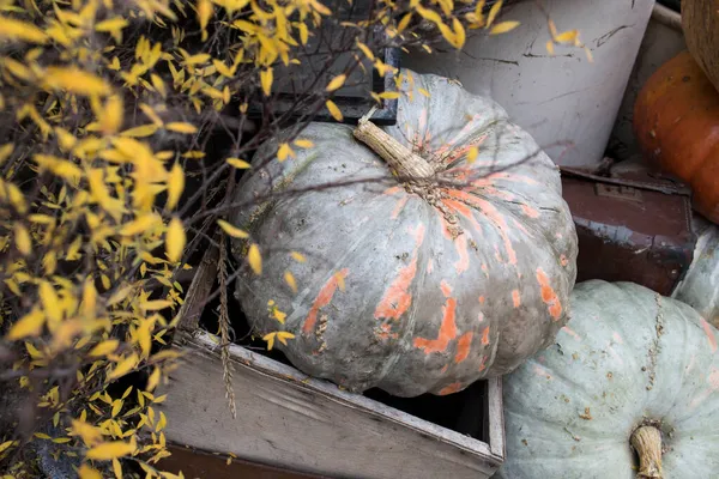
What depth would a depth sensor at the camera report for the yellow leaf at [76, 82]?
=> 0.651 meters
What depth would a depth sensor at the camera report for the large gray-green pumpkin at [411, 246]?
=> 1.011 meters
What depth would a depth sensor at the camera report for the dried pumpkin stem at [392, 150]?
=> 1.056 meters
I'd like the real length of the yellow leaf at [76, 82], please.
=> 0.043 meters
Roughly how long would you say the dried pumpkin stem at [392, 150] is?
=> 0.093 meters
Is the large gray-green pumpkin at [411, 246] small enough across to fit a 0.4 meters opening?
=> yes
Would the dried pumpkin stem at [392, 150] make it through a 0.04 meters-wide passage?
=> yes
